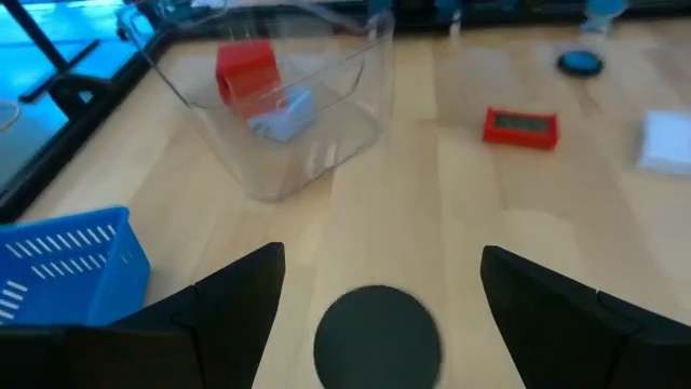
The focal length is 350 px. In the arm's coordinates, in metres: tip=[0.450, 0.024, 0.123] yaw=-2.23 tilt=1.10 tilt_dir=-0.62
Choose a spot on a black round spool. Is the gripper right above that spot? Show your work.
Black round spool: at (378, 345)
Spot straight below the gripper: (382, 307)
Offset right in the picture ≈ -0.003 m
Offset up in the picture ≈ -0.015 m
Picture right, in the arm's axes = (cos(yaw), sin(yaw)) = (cos(-2.23), sin(-2.23)) = (-0.612, -0.790)
Picture up, in the arm's axes = (-sin(yaw), cos(yaw)) = (0.790, -0.612)
Move = offset right · picture right + offset up · picture up = -0.003 · (-0.612, -0.790) + (-0.015) · (0.790, -0.612) = (-0.010, 0.012) m
Target = tip + move = (0.450, 0.024) + (-0.010, 0.012) = (0.440, 0.036) m
Distance to move = √((-0.010)² + 0.012²) = 0.016 m
Lined up (within 0.02 m)? 0.016 < 0.02, so yes
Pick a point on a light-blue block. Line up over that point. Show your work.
Light-blue block: at (279, 124)
Spot straight below the gripper: (382, 307)
Offset right in the picture ≈ -0.087 m
Offset up in the picture ≈ 0.221 m
Picture right, in the arm's axes = (cos(yaw), sin(yaw)) = (cos(-2.23), sin(-2.23)) = (-0.612, -0.790)
Picture up, in the arm's axes = (-sin(yaw), cos(yaw)) = (0.790, -0.612)
Move = offset right · picture right + offset up · picture up = -0.087 · (-0.612, -0.790) + 0.221 · (0.790, -0.612) = (0.228, -0.067) m
Target = tip + move = (0.450, 0.024) + (0.228, -0.067) = (0.678, -0.043) m
Distance to move = √(0.228² + (-0.067)²) = 0.238 m
Lined up before the move (within 0.02 m)? 0.238 ≥ 0.02, so no
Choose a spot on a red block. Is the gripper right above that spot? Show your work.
Red block: at (248, 77)
Spot straight below the gripper: (382, 307)
Offset right in the picture ≈ -0.103 m
Offset up in the picture ≈ 0.225 m
Picture right, in the arm's axes = (cos(yaw), sin(yaw)) = (cos(-2.23), sin(-2.23)) = (-0.612, -0.790)
Picture up, in the arm's axes = (-sin(yaw), cos(yaw)) = (0.790, -0.612)
Move = offset right · picture right + offset up · picture up = -0.103 · (-0.612, -0.790) + 0.225 · (0.790, -0.612) = (0.241, -0.056) m
Target = tip + move = (0.450, 0.024) + (0.241, -0.056) = (0.691, -0.032) m
Distance to move = √(0.241² + (-0.056)²) = 0.247 m
Lined up (within 0.02 m)? 0.247 ≥ 0.02, so no
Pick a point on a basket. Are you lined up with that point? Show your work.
Basket: at (72, 258)
Spot straight below the gripper: (382, 307)
Offset right in the picture ≈ -0.226 m
Offset up in the picture ≈ 0.081 m
Picture right, in the arm's axes = (cos(yaw), sin(yaw)) = (cos(-2.23), sin(-2.23)) = (-0.612, -0.790)
Picture up, in the arm's axes = (-sin(yaw), cos(yaw)) = (0.790, -0.612)
Move = offset right · picture right + offset up · picture up = -0.226 · (-0.612, -0.790) + 0.081 · (0.790, -0.612) = (0.202, 0.129) m
Target = tip + move = (0.450, 0.024) + (0.202, 0.129) = (0.652, 0.153) m
Distance to move = √(0.202² + 0.129²) = 0.240 m
Lined up (within 0.02 m)? 0.240 ≥ 0.02, so no
